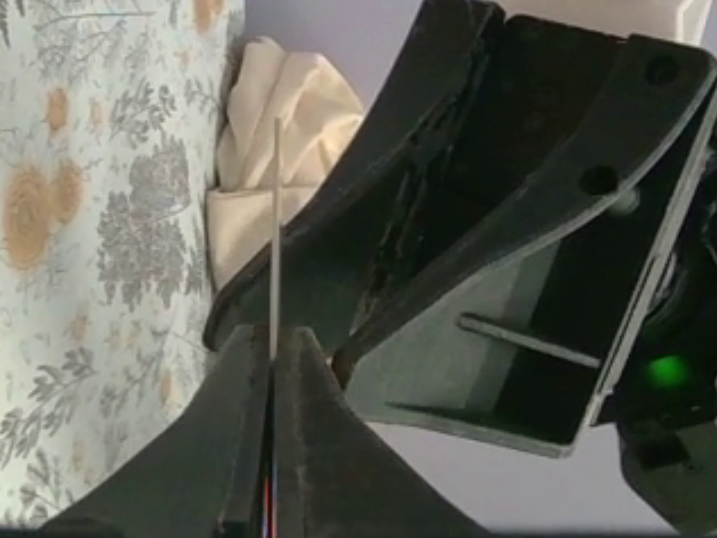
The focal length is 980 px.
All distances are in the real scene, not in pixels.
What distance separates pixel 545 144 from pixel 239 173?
46.5cm

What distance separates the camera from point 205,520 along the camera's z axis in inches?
3.04

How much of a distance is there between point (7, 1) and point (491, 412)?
271 millimetres

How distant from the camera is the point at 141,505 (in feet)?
0.265

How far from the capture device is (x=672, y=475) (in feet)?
1.127

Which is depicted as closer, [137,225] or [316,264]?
[316,264]

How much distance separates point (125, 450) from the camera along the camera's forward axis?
54.0cm

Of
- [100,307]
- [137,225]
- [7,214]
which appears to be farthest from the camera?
[137,225]

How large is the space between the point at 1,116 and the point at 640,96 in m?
0.260

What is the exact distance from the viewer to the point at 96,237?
483mm

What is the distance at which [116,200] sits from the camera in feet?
1.667

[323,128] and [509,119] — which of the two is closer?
[509,119]

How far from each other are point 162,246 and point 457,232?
0.367 meters

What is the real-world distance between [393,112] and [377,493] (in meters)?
0.171

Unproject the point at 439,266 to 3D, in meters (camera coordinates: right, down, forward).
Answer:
(0.016, -0.001, 0.205)

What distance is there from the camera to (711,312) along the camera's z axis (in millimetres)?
336

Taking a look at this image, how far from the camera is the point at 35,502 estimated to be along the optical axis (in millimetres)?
427

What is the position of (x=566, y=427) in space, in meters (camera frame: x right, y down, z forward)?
(0.048, 0.037, 0.237)

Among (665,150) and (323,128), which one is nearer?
(665,150)

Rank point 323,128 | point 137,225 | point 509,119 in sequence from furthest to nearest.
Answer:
point 323,128, point 137,225, point 509,119

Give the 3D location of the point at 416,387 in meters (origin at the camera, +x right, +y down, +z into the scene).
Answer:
(0.011, 0.024, 0.204)

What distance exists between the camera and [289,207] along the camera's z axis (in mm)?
694

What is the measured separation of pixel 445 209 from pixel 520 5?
69mm
